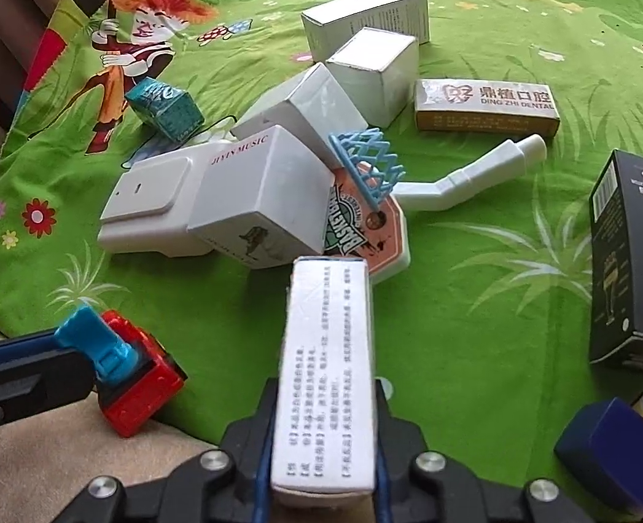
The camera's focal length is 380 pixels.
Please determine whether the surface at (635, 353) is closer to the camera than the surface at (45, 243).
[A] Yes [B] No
[A] Yes
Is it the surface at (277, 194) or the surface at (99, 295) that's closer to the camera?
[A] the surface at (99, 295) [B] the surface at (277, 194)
[B] the surface at (277, 194)
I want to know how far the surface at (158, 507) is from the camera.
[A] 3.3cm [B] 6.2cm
[B] 6.2cm
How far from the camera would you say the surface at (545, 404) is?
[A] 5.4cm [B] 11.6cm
[B] 11.6cm
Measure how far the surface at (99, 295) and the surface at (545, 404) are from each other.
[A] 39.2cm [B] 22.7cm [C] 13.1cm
[B] 22.7cm
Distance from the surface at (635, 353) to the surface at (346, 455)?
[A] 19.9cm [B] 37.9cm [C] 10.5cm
[C] 10.5cm
